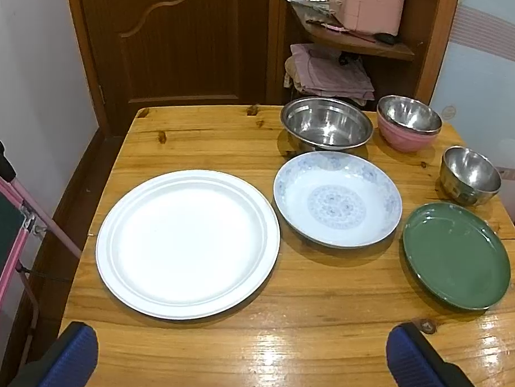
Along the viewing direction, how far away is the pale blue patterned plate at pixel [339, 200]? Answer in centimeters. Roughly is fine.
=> 47cm
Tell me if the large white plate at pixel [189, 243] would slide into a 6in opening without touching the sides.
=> no
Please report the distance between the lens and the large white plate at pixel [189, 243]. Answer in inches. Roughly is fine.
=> 17in
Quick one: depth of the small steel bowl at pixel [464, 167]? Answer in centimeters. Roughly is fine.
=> 48cm
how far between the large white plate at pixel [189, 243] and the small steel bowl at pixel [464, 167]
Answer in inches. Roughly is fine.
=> 18in
